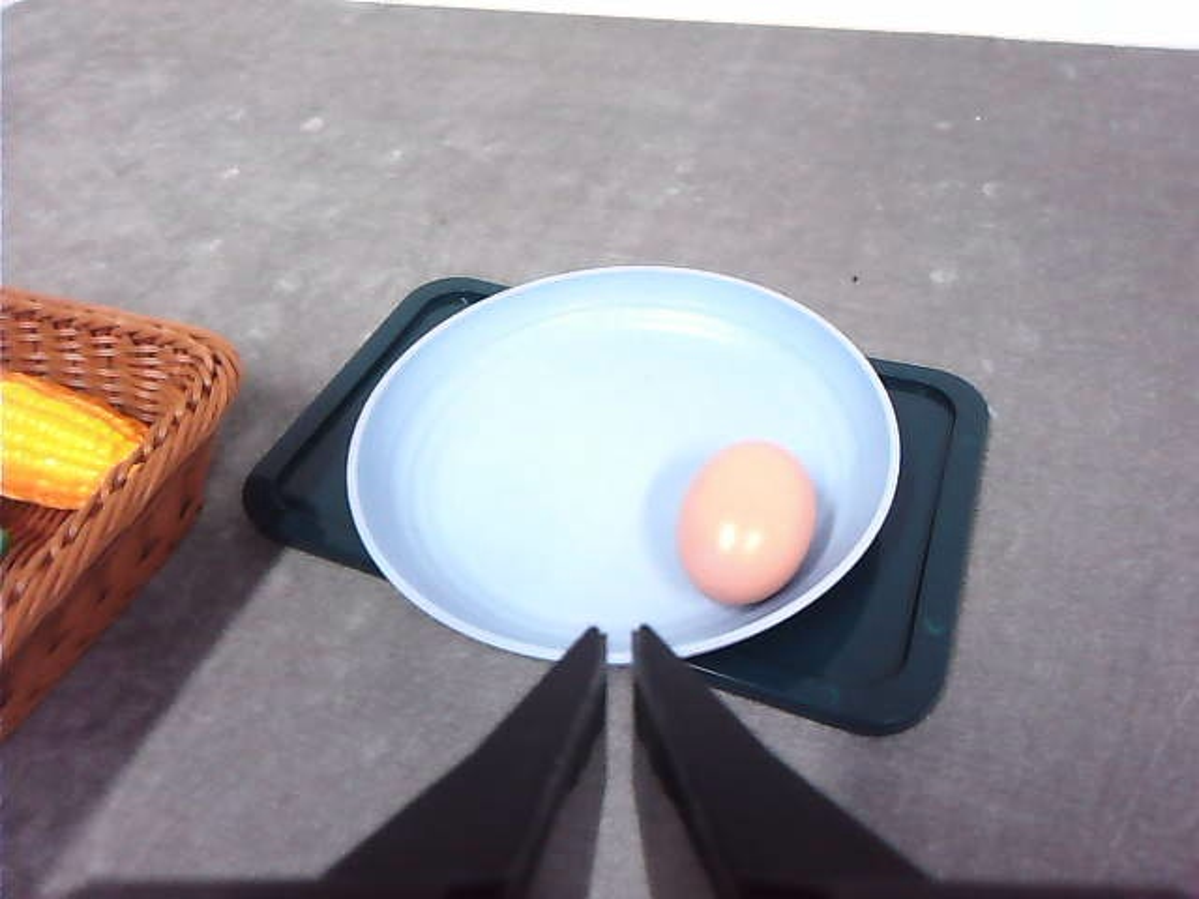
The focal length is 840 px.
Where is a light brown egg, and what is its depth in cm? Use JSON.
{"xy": [746, 523], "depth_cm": 26.4}
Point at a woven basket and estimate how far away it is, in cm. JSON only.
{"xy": [113, 368], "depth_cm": 33.2}
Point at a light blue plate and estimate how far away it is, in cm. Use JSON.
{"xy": [544, 431], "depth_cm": 34.4}
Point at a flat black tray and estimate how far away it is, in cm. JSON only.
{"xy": [918, 618], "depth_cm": 27.5}
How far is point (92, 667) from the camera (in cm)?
29.4
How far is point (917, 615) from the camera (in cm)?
27.6
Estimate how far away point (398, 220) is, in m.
0.477
